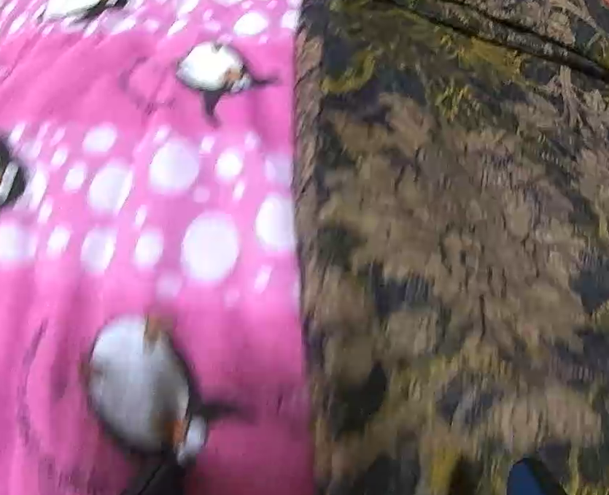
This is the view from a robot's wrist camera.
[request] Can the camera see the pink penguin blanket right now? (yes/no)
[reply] yes
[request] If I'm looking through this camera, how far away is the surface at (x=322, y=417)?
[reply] 0.112 m
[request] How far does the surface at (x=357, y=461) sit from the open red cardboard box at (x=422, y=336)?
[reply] open red cardboard box not visible
